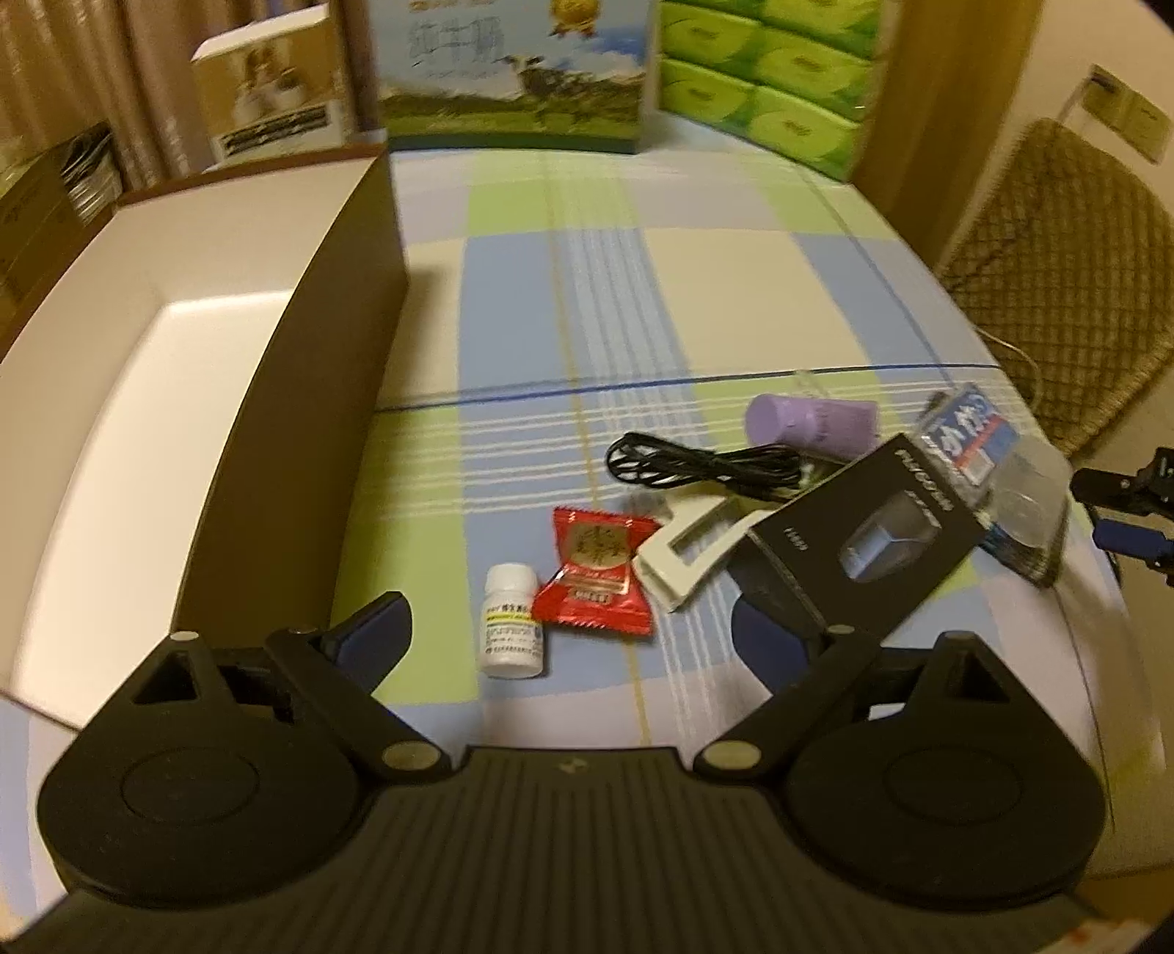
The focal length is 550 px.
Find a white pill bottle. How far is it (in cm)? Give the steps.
Location: (514, 632)
Opposite edges: (480, 621), (537, 621)
Span in pixels = 537 - 480 = 57 px
Real span ≈ 2.4 cm
Depth = focal length * real span / span in pixels = 550 * 2.4 / 57 = 23.2 cm
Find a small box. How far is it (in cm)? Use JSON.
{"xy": [279, 96], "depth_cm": 36.5}
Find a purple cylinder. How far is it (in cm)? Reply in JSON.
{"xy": [808, 423], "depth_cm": 25.7}
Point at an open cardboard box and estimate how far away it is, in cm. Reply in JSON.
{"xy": [184, 441], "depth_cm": 28.9}
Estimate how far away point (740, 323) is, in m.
0.369
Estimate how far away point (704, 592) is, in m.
0.260
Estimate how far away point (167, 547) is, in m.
0.249
